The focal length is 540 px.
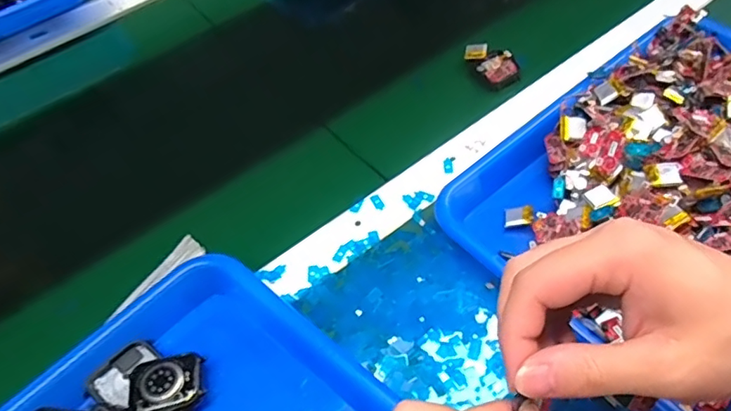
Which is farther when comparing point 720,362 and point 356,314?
point 356,314

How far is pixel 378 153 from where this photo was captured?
57.0 cm

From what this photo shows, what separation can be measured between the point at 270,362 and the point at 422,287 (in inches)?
4.51

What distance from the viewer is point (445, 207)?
1.277 feet

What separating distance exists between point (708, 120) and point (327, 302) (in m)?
0.31

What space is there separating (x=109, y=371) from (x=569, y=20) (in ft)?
4.36

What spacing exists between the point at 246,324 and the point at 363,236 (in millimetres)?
105

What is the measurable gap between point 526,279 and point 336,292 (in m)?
0.21

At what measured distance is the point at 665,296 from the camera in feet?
0.60

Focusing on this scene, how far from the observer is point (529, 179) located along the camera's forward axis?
1.338 feet

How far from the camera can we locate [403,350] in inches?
14.11

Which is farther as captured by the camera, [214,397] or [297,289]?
[297,289]

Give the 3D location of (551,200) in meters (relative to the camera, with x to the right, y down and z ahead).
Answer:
(0.144, -0.004, 0.396)

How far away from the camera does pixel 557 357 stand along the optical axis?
0.20m

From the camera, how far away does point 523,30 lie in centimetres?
140.7

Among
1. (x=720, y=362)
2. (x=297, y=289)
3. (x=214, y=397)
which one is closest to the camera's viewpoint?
(x=720, y=362)

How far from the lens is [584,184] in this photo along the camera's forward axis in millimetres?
377

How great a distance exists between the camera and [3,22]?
633mm

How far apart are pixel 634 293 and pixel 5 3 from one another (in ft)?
2.26

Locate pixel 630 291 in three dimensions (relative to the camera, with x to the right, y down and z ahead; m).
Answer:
(0.102, 0.033, 0.192)

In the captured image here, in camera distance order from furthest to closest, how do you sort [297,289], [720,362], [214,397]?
[297,289] > [214,397] > [720,362]

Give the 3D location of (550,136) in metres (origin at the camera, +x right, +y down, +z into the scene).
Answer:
(0.147, -0.054, 0.409)
